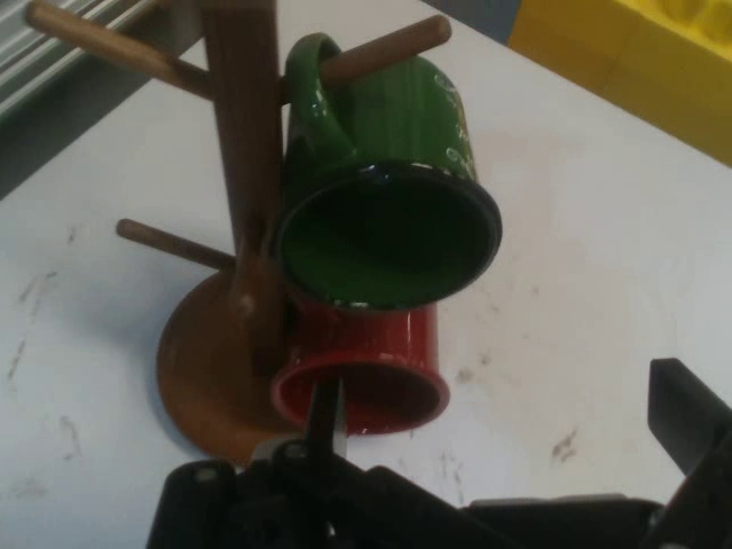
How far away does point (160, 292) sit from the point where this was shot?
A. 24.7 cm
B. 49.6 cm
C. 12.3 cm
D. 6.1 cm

B.

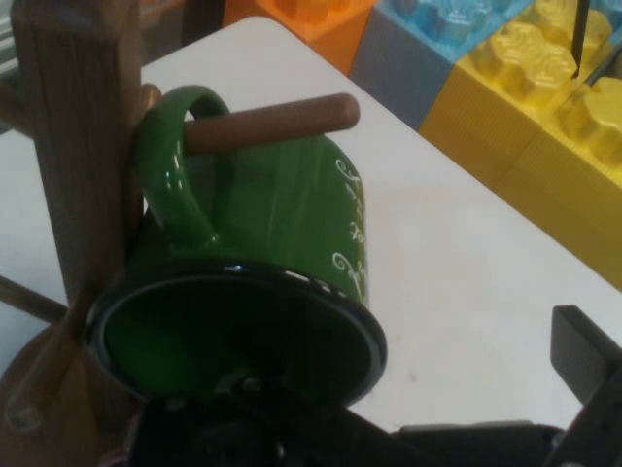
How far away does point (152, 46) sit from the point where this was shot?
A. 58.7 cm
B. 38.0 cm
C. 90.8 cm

C.

